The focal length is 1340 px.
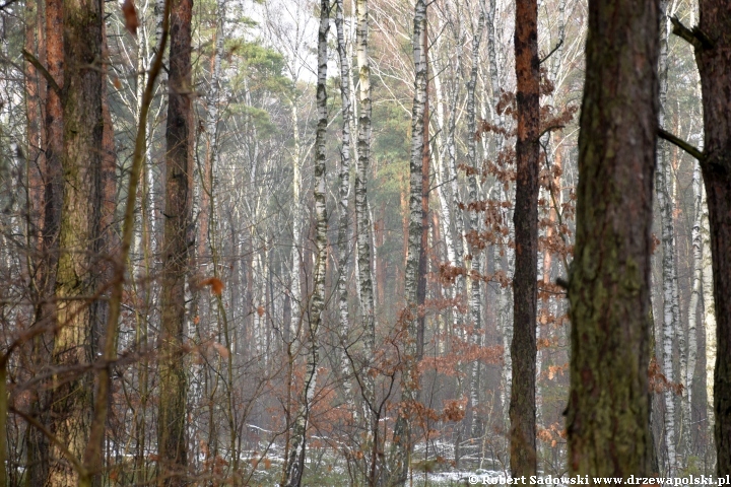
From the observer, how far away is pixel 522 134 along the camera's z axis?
1402 cm

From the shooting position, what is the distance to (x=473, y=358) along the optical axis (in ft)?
113

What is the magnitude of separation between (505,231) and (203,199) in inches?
1210

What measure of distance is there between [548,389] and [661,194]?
67.5ft

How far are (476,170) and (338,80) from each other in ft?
78.4

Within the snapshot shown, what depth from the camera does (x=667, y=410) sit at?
2566cm

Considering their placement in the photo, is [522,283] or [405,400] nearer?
[522,283]

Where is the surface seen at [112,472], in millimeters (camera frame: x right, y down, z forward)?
(-1626, 1470, 8625)

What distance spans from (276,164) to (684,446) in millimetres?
39383

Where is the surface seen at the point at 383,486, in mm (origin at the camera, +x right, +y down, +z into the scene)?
(232, 3170, 17516)

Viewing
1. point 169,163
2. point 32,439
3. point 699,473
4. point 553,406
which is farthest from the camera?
point 553,406

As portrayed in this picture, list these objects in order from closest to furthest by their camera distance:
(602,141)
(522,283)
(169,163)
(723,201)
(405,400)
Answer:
(602,141) → (723,201) → (522,283) → (169,163) → (405,400)

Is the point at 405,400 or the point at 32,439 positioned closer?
the point at 32,439

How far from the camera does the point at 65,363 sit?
405 inches

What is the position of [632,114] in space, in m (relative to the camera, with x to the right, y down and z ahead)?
(1.02, -0.50, 5.14)

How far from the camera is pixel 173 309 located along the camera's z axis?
1357 centimetres

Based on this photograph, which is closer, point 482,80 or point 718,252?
point 718,252

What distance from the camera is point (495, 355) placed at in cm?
3612

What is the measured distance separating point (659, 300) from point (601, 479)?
62.0m

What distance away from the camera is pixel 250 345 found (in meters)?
62.4

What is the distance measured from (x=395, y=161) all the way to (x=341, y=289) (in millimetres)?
37727

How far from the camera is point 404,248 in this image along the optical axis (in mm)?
67562

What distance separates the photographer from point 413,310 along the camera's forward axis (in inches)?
939
